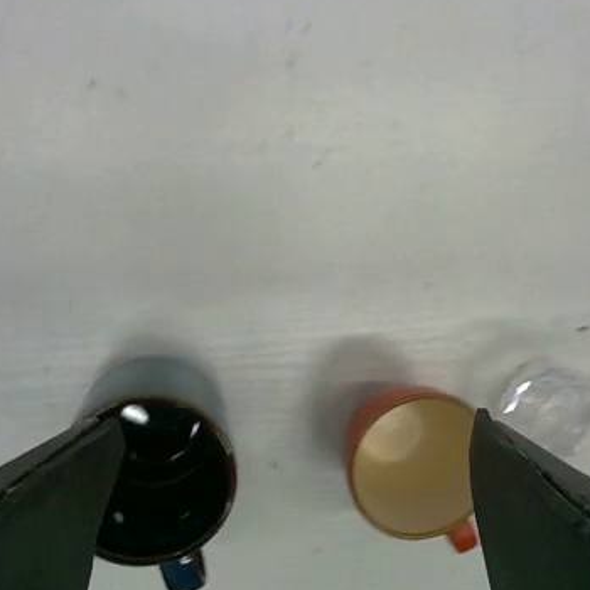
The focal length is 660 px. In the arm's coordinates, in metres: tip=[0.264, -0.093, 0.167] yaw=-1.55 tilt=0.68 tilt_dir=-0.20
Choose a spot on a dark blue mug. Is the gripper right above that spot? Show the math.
Dark blue mug: pixel (164, 484)
Where the gripper would land: (238, 324)
Offset right in the picture ≈ -0.033 m
Offset up in the picture ≈ -0.052 m
Picture right, in the arm's axes = (cos(yaw), sin(yaw)) = (cos(-1.55), sin(-1.55)) = (0.021, -1.000)
Picture up, in the arm's axes = (-sin(yaw), cos(yaw)) = (1.000, 0.021)
Move = offset right · picture right + offset up · picture up = -0.033 · (0.021, -1.000) + (-0.052) · (1.000, 0.021) = (-0.053, 0.032) m
Target = tip + move = (0.264, -0.093) + (-0.053, 0.032) = (0.211, -0.061) m
Length of the move = √((-0.053)² + 0.032²) = 0.062 m
Lined up (within 0.02 m)? 0.062 ≥ 0.02, so no
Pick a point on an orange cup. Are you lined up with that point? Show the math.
Orange cup: pixel (412, 462)
Where the gripper would land: (238, 324)
Offset right in the picture ≈ 0.070 m
Offset up in the picture ≈ -0.054 m
Picture right, in the arm's axes = (cos(yaw), sin(yaw)) = (cos(-1.55), sin(-1.55)) = (0.021, -1.000)
Picture up, in the arm's axes = (-sin(yaw), cos(yaw)) = (1.000, 0.021)
Move = offset right · picture right + offset up · picture up = 0.070 · (0.021, -1.000) + (-0.054) · (1.000, 0.021) = (-0.053, -0.071) m
Target = tip + move = (0.264, -0.093) + (-0.053, -0.071) = (0.211, -0.164) m
Length of the move = √((-0.053)² + (-0.071)²) = 0.089 m
Lined up (within 0.02 m)? 0.089 ≥ 0.02, so no
